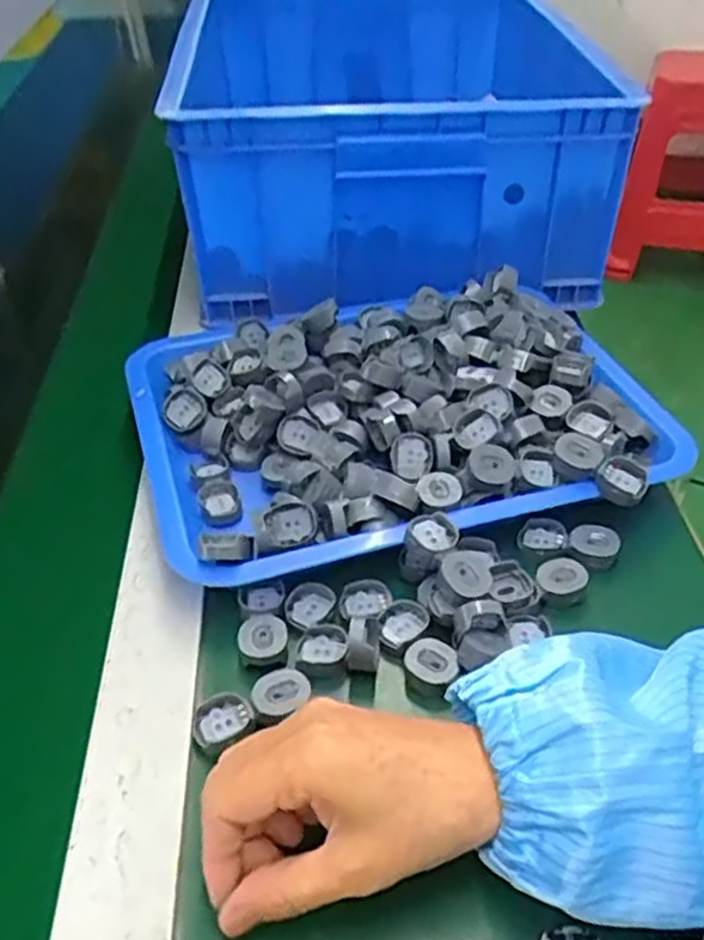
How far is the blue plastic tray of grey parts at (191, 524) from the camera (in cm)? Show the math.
Opposite edges: (164, 560), (692, 434)
Actual size ~ 36.8 cm
Size in the image = sqrt((692 - 164)**2 + (560 - 434)**2) = 543 px
Focal length ~ 810 px
Depth = focal length * actual size / size in the image = 810 * 36.8 / 543 = 54.9 cm
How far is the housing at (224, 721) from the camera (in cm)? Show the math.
Opposite edges: (193, 743), (248, 700)
Actual size ~ 3.4 cm
Size in the image = sqrt((248 - 193)**2 + (743 - 700)**2) = 70 px
Depth = focal length * actual size / size in the image = 810 * 3.4 / 70 = 39.3 cm
